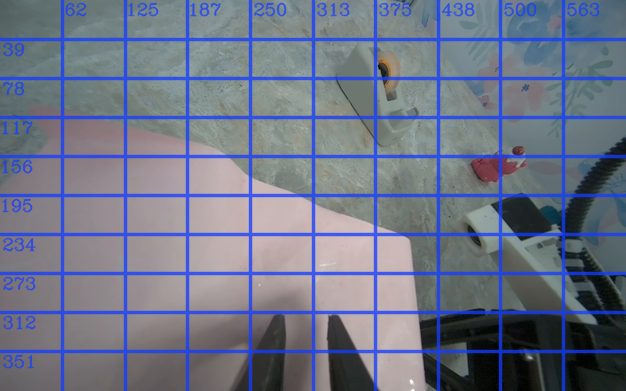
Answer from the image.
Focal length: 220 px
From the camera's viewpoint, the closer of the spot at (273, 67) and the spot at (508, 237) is the spot at (508, 237).
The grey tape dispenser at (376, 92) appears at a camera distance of 27 cm.
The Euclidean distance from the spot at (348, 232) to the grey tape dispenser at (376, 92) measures 20 cm.
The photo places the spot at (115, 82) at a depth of 19 cm.
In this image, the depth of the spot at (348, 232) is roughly 14 cm.
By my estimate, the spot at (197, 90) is 22 cm from the camera.
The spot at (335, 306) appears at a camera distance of 12 cm.
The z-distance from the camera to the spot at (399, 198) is 27 cm.
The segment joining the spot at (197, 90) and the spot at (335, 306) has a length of 22 cm.
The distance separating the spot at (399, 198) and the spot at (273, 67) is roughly 22 cm.
